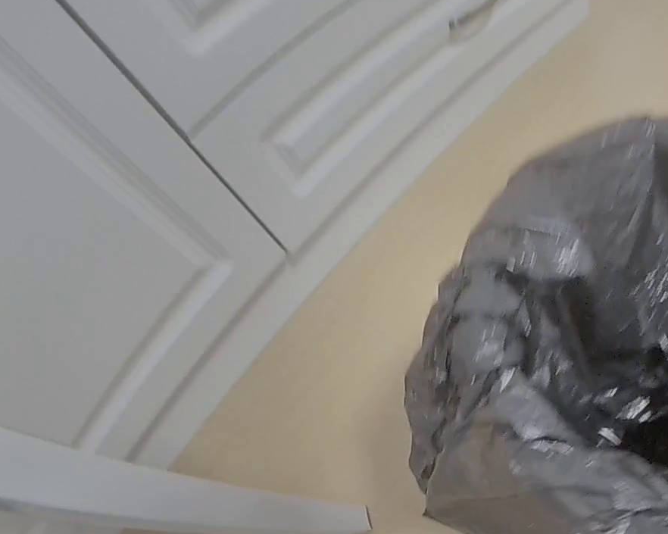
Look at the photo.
> By how much does the camera's distance to the point at (x=105, y=384) exceed its distance to the point at (x=223, y=501) in cm?
By about 19.7 centimetres.
> Figure out the depth difference between the point at (x=70, y=185) and the closer point at (x=522, y=327)
In cm, please.
Roughly 15.2 centimetres.
> Depth estimate for the point at (x=316, y=521), please. In cm, please.
Its depth is about 25.0 centimetres.
> Find the distance between the point at (x=40, y=220) and the camera. In cm, please.
Looks like 29.3 centimetres.
> I'd like the distance from the camera to the point at (x=263, y=479). In cm, please.
42.1 centimetres.
